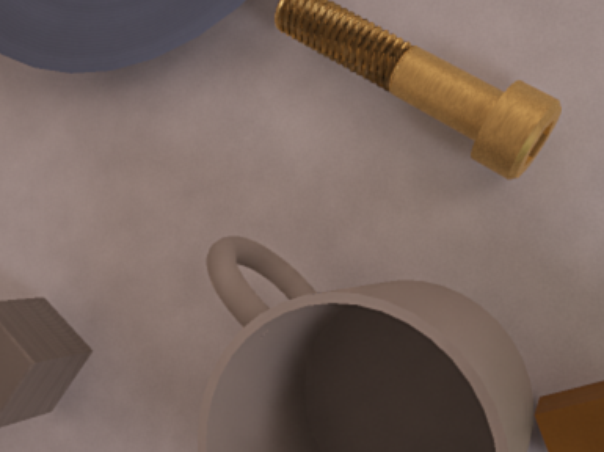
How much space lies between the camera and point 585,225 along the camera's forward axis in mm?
240

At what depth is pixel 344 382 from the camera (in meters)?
0.267

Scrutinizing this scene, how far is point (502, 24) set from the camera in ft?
0.827

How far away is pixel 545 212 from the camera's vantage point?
0.803 feet

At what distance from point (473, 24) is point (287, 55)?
0.250 feet

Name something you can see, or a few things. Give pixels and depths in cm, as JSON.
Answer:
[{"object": "mug", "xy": [358, 393], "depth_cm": 26.5}, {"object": "bolt", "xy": [427, 82], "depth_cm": 23.7}, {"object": "block", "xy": [590, 437], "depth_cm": 21.1}]

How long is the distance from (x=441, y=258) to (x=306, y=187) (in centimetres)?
6.2

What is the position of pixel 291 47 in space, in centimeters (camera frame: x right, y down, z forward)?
(-0.5, -7.5, 28.5)

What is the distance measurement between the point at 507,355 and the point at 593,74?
4.05 inches

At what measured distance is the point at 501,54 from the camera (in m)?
0.252

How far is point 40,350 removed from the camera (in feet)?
0.957

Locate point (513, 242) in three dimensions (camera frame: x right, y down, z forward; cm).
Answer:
(7.7, 0.6, 24.9)

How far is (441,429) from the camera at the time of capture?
25.2cm

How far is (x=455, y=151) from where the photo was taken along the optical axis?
25.7cm
